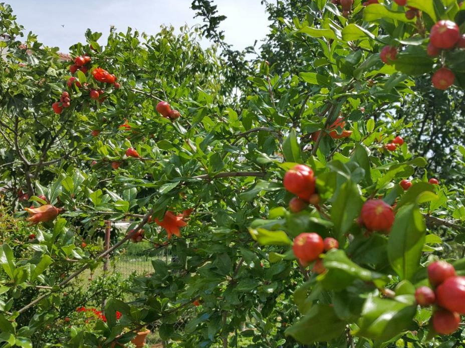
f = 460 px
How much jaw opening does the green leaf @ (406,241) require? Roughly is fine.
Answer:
A gripper closing on the green leaf @ (406,241) needs an opening of about 2 cm.
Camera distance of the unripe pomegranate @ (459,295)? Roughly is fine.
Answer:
From the lens, the unripe pomegranate @ (459,295) is about 23 cm away.
